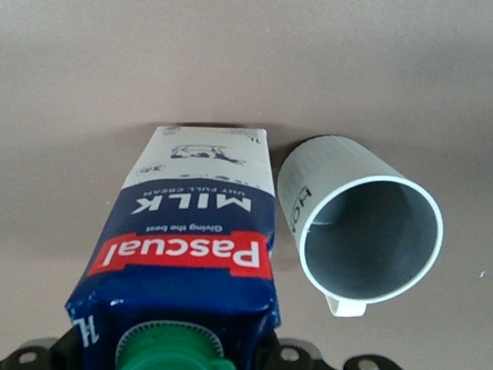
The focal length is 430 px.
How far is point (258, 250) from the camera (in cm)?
14.2
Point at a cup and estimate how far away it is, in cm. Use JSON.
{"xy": [364, 223], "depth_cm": 33.0}
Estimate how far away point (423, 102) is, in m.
0.316
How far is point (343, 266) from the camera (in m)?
0.298
